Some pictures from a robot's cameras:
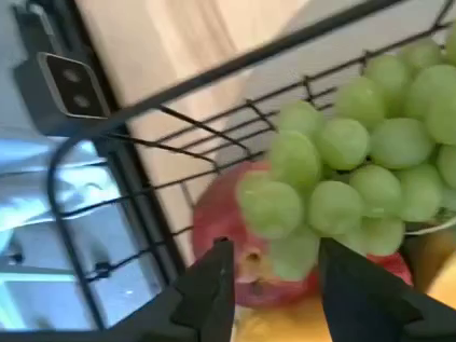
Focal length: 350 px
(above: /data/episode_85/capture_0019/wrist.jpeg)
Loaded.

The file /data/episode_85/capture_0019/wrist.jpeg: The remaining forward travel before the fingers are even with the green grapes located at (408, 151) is 0.012m.
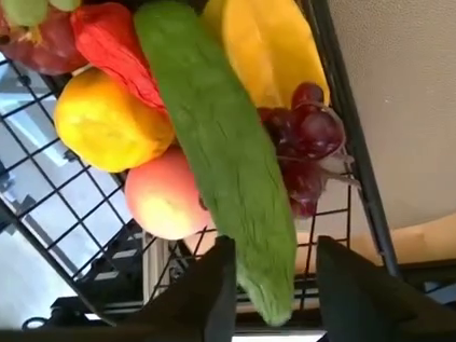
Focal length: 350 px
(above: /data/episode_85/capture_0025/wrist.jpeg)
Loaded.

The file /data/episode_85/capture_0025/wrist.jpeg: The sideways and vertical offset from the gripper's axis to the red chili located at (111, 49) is 0.075m to the left and 0.063m up.
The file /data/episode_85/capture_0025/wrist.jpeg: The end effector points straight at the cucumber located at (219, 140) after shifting 0.021m to the left and 0.026m up.
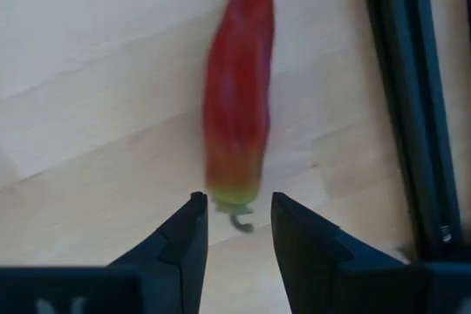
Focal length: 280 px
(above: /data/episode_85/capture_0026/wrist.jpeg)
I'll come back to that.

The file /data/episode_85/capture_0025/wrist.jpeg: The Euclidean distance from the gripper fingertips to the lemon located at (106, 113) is 0.137m.
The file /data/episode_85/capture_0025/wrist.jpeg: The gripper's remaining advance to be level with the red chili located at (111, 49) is 0.087m.
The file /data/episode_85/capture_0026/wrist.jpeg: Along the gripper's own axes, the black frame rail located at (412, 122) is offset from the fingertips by 0.107m to the right, 0.017m up and 0.067m forward.
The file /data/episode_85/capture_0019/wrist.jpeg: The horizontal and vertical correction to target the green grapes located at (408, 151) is 0.041m to the right and 0.030m up.
